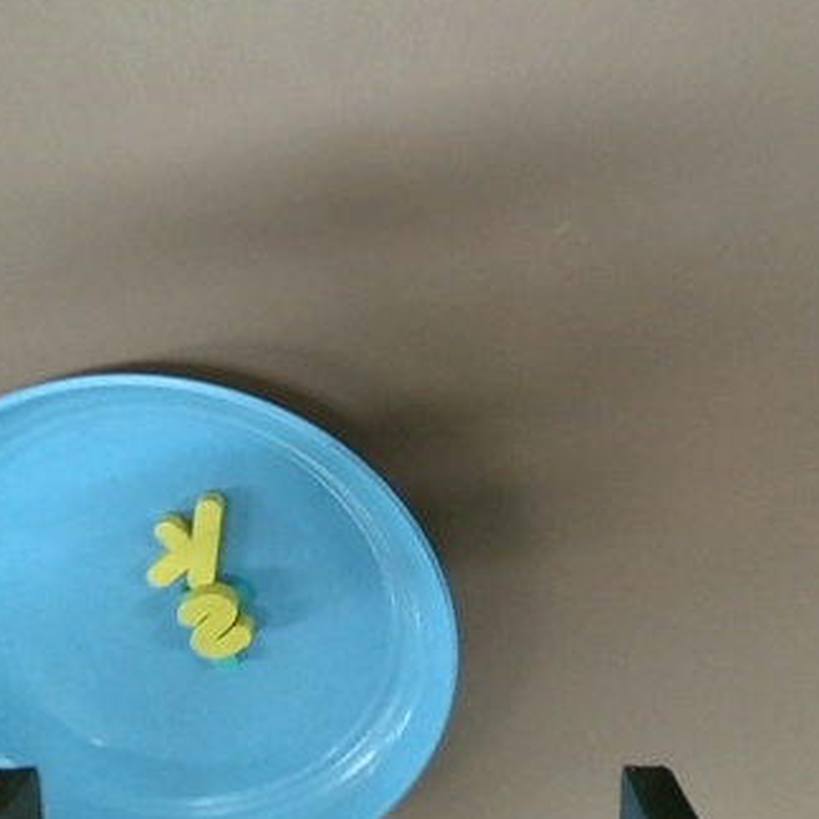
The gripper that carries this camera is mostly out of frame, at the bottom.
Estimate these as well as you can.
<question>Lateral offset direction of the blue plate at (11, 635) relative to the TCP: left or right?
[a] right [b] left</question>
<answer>b</answer>
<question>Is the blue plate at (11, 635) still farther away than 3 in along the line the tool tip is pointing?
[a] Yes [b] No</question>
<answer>a</answer>
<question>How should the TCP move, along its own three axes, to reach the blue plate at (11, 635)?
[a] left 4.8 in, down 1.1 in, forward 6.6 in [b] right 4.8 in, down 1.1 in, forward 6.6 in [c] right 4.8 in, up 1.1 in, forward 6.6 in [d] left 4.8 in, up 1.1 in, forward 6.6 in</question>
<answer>a</answer>
